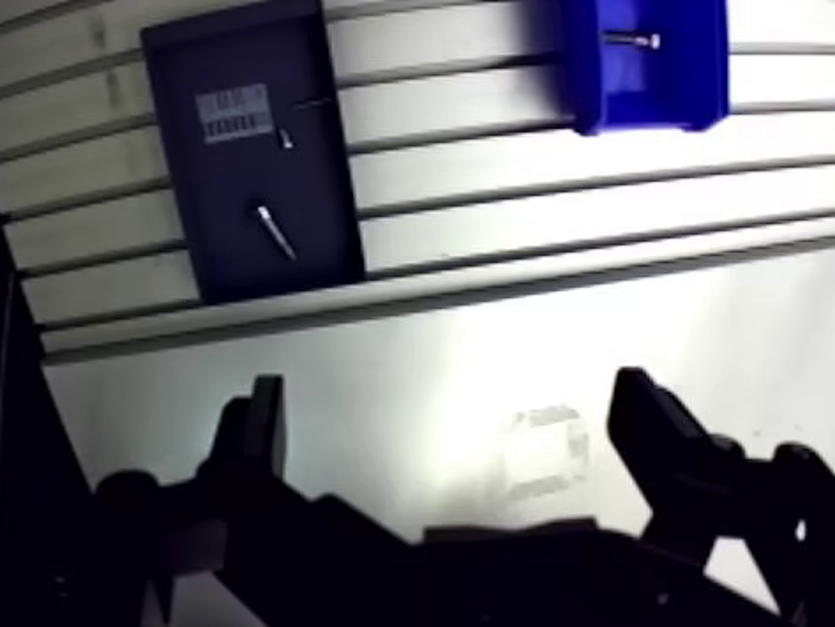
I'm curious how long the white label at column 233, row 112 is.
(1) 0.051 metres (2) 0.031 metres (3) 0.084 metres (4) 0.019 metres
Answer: 1
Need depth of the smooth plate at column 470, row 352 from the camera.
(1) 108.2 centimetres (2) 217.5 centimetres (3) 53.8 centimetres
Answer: 3
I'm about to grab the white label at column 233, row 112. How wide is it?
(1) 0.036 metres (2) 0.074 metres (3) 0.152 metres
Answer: 1
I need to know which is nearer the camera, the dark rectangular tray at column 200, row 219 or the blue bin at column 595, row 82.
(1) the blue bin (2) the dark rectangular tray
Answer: 1
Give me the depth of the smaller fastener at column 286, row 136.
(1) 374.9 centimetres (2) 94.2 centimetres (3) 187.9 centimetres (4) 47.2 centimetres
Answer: 4
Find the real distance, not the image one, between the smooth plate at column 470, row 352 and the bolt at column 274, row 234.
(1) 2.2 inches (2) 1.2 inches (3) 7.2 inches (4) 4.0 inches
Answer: 3
